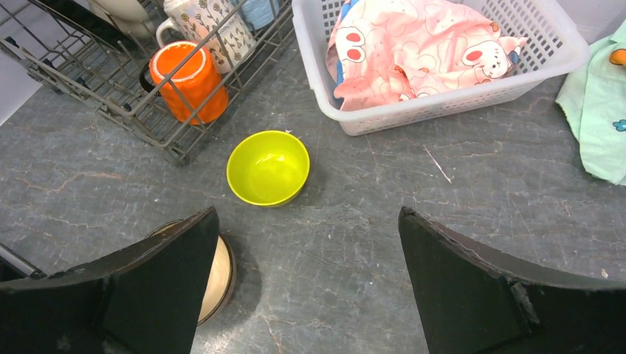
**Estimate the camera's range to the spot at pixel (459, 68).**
Somewhere near 47.1 cm.

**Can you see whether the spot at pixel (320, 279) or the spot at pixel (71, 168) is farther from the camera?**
Looks like the spot at pixel (71, 168).

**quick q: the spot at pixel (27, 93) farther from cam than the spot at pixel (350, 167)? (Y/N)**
Y

